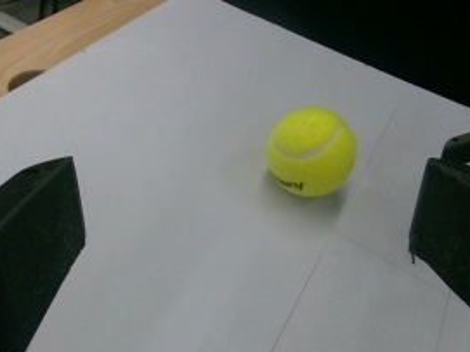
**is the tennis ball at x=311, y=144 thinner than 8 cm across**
Yes

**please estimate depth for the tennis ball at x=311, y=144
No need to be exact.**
~26 cm

